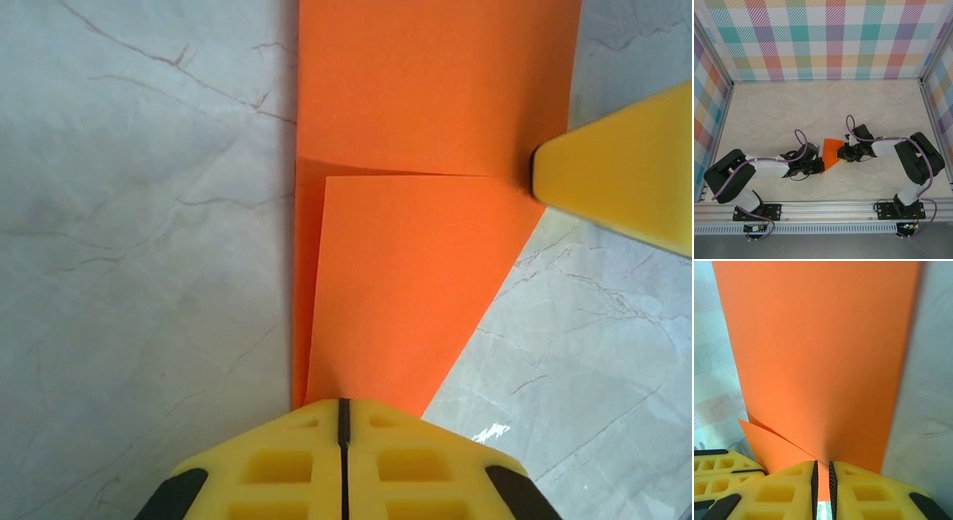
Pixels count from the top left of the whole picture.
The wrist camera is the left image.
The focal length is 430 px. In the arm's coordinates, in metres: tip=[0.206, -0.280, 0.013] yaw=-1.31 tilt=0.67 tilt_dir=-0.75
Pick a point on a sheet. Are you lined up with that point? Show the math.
Sheet: at (433, 108)
Going straight down, the gripper lands at: (338, 418)
Error right in the picture ≈ 0.025 m
Error up in the picture ≈ 0.069 m
Picture right, in the arm's axes = (cos(yaw), sin(yaw)) = (cos(-1.31), sin(-1.31)) = (0.258, -0.966)
Picture up, in the arm's axes = (-sin(yaw), cos(yaw)) = (0.966, 0.258)
Move = error right × picture right + error up × picture up = 0.025 × (0.258, -0.966) + 0.069 × (0.966, 0.258) = (0.073, -0.006) m
New position = tip + move = (0.206, -0.280) + (0.073, -0.006) = (0.279, -0.286) m
Length of the move = √(0.073² + (-0.006)²) = 0.073 m
Lined up (within 0.02 m)? 0.073 ≥ 0.02, so no
